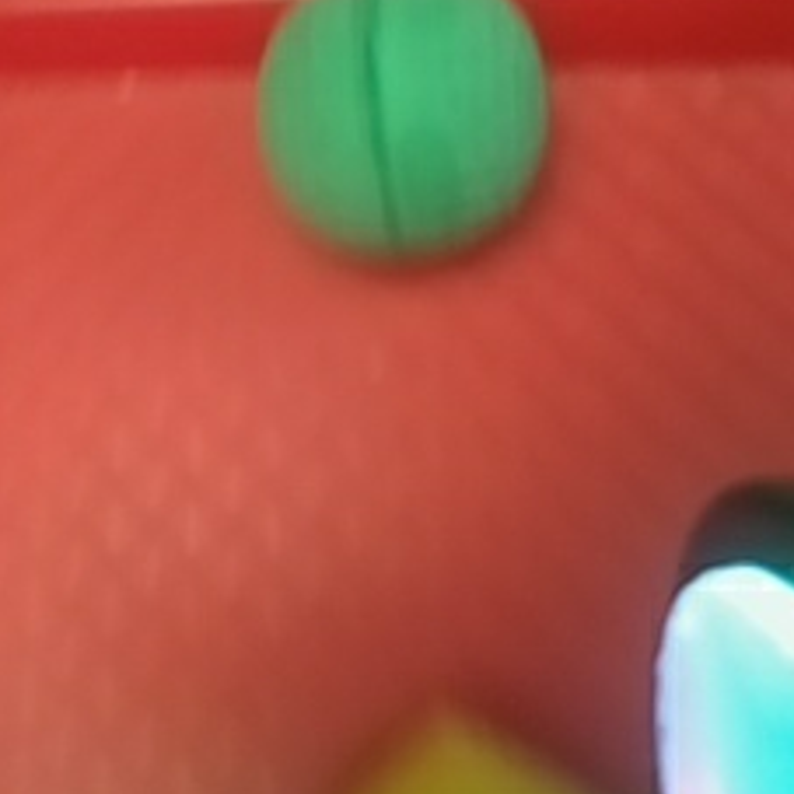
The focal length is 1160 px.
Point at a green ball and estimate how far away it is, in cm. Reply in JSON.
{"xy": [403, 85], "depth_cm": 15.3}
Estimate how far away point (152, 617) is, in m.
0.175
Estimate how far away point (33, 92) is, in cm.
20.2
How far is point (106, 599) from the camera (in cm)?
17.6
